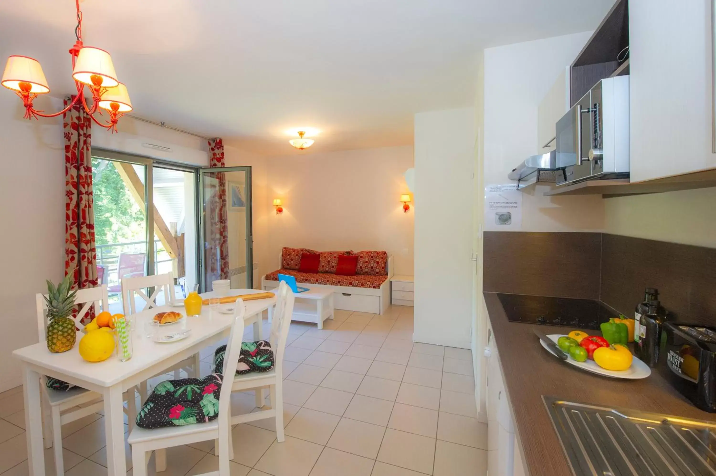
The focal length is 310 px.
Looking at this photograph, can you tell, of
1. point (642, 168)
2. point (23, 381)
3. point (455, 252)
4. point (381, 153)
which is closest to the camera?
point (642, 168)

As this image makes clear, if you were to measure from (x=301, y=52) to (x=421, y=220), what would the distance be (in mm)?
1961

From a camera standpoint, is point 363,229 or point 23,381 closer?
point 23,381

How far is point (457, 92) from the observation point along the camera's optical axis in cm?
278

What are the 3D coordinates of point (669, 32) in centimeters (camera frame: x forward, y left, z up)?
(73, -72, 48)

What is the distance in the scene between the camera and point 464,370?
281cm

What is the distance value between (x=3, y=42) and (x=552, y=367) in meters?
3.34

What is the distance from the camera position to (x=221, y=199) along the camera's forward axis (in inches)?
175

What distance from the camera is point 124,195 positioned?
12.7 feet

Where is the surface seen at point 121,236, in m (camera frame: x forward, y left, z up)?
(3.95, 2.97, 0.02)

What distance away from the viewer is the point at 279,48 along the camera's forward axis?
6.59ft

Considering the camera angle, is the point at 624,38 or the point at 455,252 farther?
the point at 455,252

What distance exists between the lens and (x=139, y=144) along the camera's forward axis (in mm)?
3455

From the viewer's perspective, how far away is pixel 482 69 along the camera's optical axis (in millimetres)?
2195

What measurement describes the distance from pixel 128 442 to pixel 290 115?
3.01m

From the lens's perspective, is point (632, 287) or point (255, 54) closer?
point (632, 287)

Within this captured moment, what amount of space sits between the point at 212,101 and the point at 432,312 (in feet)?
9.95

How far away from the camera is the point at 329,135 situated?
168 inches

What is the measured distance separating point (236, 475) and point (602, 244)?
2.41m

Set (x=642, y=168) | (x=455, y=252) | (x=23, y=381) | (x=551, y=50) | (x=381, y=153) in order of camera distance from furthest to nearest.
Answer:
(x=381, y=153), (x=455, y=252), (x=551, y=50), (x=23, y=381), (x=642, y=168)

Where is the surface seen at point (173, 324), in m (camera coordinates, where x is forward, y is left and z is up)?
(1.85, 1.08, -0.51)

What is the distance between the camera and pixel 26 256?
8.67 ft

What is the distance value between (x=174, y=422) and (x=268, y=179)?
496 cm
